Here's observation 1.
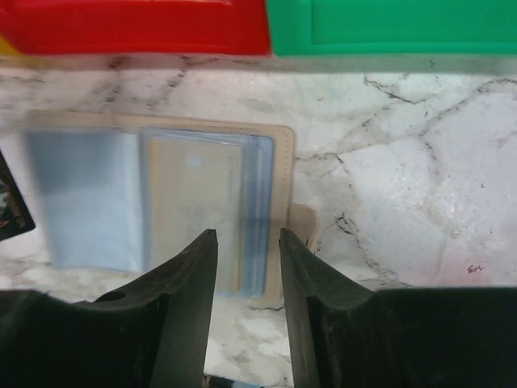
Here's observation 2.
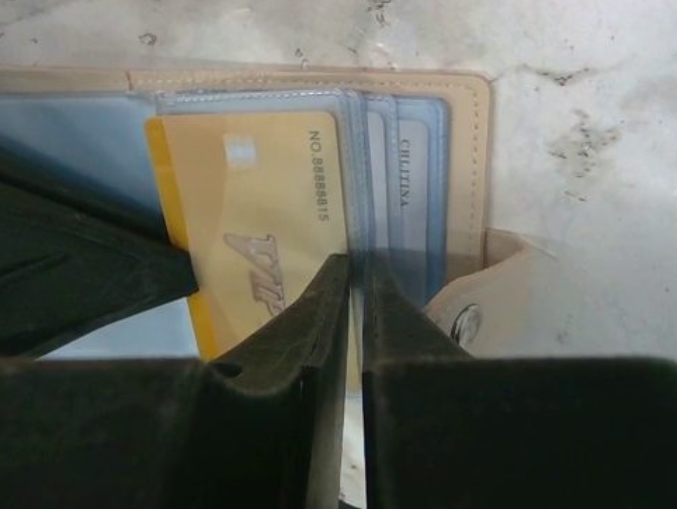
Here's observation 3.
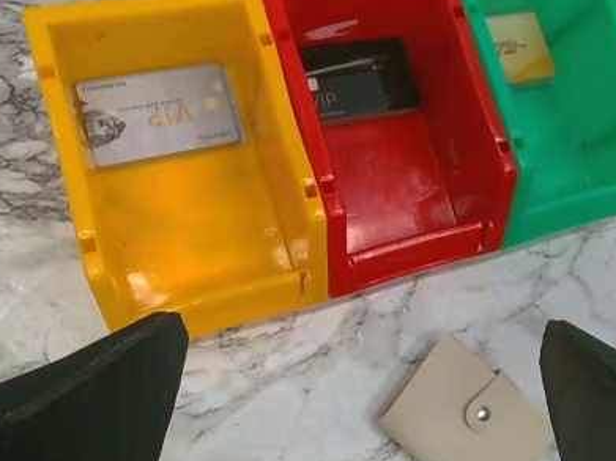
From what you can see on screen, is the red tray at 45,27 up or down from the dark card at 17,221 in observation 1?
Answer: up
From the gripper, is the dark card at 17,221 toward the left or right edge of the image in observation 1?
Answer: left
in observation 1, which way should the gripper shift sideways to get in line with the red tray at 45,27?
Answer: left
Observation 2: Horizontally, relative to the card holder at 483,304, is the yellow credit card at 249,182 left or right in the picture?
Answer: left
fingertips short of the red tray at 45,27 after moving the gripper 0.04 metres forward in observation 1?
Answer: Yes.
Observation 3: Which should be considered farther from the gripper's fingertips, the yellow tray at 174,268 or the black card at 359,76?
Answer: black card
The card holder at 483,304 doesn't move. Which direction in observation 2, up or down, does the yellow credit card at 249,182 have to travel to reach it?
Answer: down
